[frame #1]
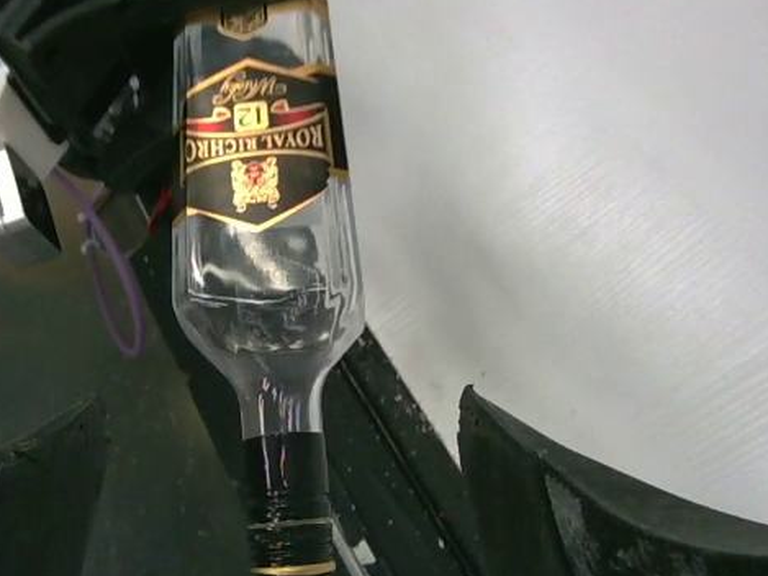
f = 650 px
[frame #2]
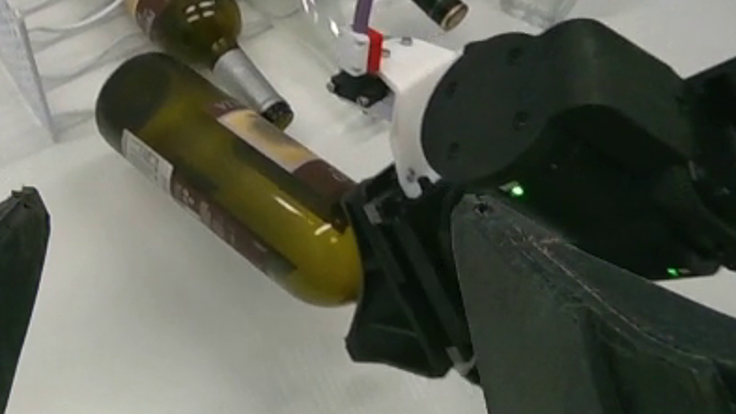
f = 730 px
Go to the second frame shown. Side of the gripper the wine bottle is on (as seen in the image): left
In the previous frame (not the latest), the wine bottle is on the left.
